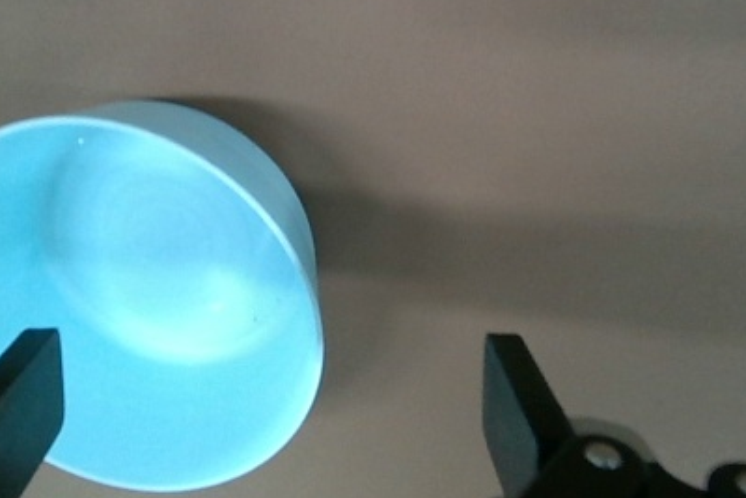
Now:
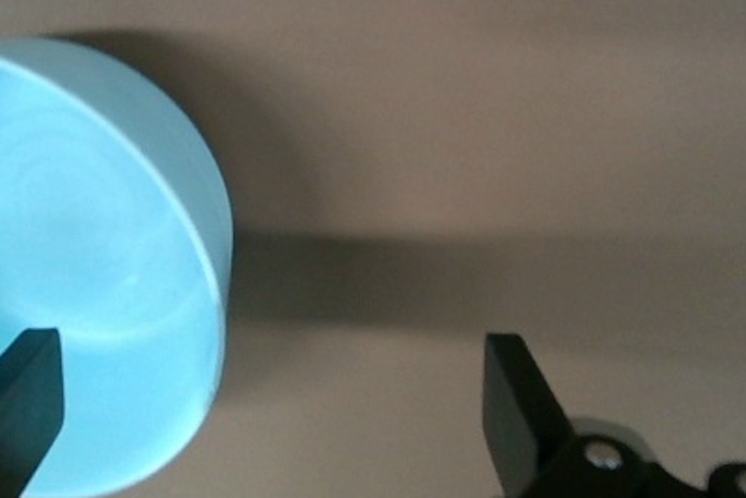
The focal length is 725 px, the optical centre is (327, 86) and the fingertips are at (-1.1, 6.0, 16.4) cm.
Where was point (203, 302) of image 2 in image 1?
[295, 313]
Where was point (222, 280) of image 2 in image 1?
[312, 289]
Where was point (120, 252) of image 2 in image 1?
[217, 275]
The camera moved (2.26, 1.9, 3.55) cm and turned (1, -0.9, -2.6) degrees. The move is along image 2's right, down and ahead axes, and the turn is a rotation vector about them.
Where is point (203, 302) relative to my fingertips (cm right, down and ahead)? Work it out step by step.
Same point in image 1: (295, 313)
Lens distortion: small
With the camera's turn undone = (295, 313) rotated by (-1, 0.9, 2.6) degrees = (296, 325)
Parallax in x = 296 − 203 = 93 px
Pixels from centre = 296 − 327 = -31 px
Depth = (focal length × move right − pixels from centre × move ahead) / parallax = (725 × 2.26 − (-31) × 3.55) / 93 = (1638.5 − (-110.05)) / 93 = 1748.55 / 93 = 18.8 cm
Right of the camera = (x − centre x) × depth / focal length = (203 − 327) × 18.8 / 725 = -3.2 cm
Down from the camera = (y − centre y) × depth / focal length = (302 − 86) × 18.8 / 725 = 5.6 cm
From the fingertips = (right, down, depth) − fingertips = (-3.2, 5.6, 18.8) − (-1.1, 6.0, 16.4) = (-2.1, -0.4, 2.4) cm
Between the fingers? no
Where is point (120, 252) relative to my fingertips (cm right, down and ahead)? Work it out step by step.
Same point in image 1: (217, 275)
Lens distortion: small
With the camera's turn undone = (217, 275) rotated by (-1, 0.9, 2.6) degrees = (219, 283)
Parallax in x = 219 − 120 = 99 px
Pixels from centre = 219 − 327 = -108 px
Depth = (focal length × move right − pixels from centre × move ahead) / parallax = (725 × 2.26 − (-108) × 3.55) / 99 = (1638.5 − (-383.4)) / 99 = 2021.9 / 99 = 20.4 cm
Right of the camera = (x − centre x) × depth / focal length = (120 − 327) × 20.4 / 725 = -5.8 cm
Down from the camera = (y − centre y) × depth / focal length = (252 − 86) × 20.4 / 725 = 4.7 cm
From the fingertips = (right, down, depth) − fingertips = (-5.8, 4.7, 20.4) − (-1.1, 6.0, 16.4) = (-4.7, -1.3, 4.0) cm
Between the fingers? no
